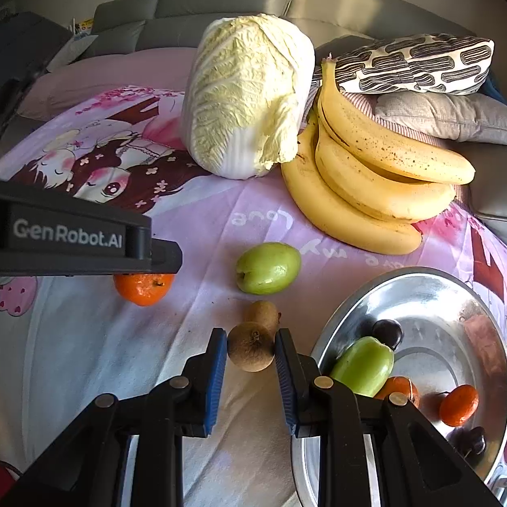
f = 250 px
Input: If the camera were level and pointing due south, would the dark round fruit at pixel (x=385, y=330) be toward the west or east?
Output: west
Input: Suppose the arm on whichever side of the frame is closer handles the wide shiny steel bowl at pixel (x=453, y=343). Is that the left-side arm?
Output: no
Input: Which way should the wide shiny steel bowl at pixel (x=453, y=343) slide to reach the farther side edge of the photo, left or right?
Output: left
Input: If the arm picks up the green pear-like fruit at pixel (x=268, y=266) and sets it down on the dark round fruit at pixel (x=385, y=330), is its sideways motion in the image leftward?
Output: no
